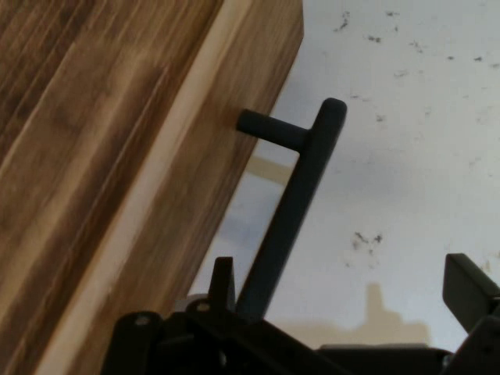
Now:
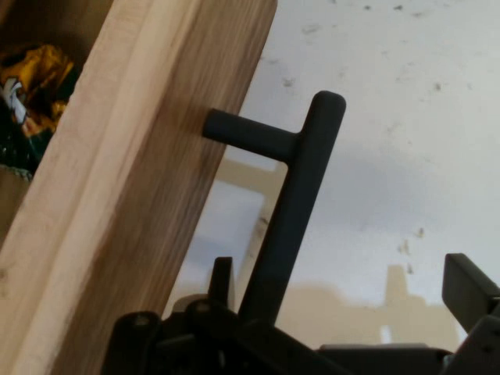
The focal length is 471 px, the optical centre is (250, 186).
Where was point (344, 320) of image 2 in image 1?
[430, 324]
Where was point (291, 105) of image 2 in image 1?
[384, 138]
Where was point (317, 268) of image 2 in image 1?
[405, 278]
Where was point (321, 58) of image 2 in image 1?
[411, 99]
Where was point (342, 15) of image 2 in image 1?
[430, 64]
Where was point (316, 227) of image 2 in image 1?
[405, 243]
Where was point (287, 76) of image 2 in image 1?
[381, 113]
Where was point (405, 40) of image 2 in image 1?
[487, 87]
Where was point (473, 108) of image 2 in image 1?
out of view
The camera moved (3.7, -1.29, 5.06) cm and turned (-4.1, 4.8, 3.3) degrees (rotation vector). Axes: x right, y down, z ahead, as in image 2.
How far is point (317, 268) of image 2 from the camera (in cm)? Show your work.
Match in image 1: (405, 278)
Lens distortion: small
Without the rotation = (405, 278) rotated by (4.1, -4.8, -3.3) degrees = (365, 234)
Shift in x = 365 − 317 = 48 px
Pixels from centre = 365 − 250 = 115 px
Depth = (focal length × move right − pixels from centre × move ahead) ÷ shift = (471 × 3.7 − 115 × 5.06) ÷ 48 = (1742.7 − 581.9) ÷ 48 = 1160.8 ÷ 48 = 24.2 cm
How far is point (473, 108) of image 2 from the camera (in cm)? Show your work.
Match in image 1: out of view, so can't triangulate
Depth by eye ≈ 26.4 cm
